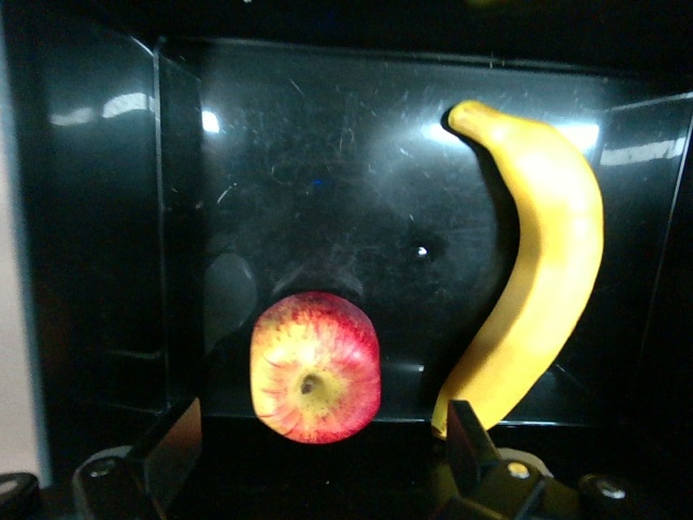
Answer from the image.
1. hey, in this photo is the banana at (537, 261) on the left or right side of the apple at (314, 365)?
Right
2. For reaching the apple at (314, 365), does the banana at (537, 261) go up or down in the picture?
Down
3. Is the apple at (314, 365) too wide to fit in a gripper that opens to 30 millimeters? True or false?
True
